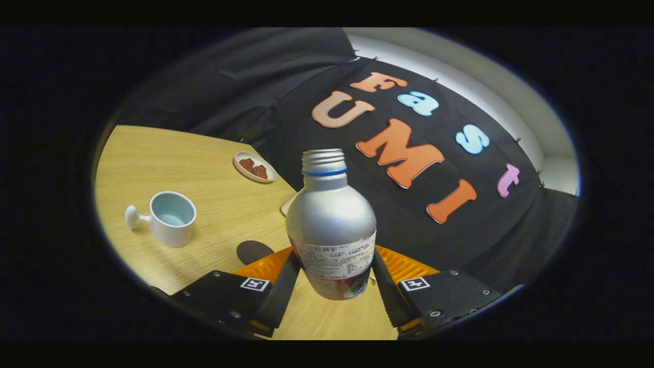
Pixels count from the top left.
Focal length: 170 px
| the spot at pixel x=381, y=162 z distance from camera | 31.2 inches |
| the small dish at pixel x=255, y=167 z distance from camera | 24.4 inches |
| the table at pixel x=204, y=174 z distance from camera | 14.5 inches |
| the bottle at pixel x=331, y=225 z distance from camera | 3.8 inches |
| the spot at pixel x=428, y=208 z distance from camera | 28.8 inches |
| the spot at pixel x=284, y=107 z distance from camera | 33.8 inches |
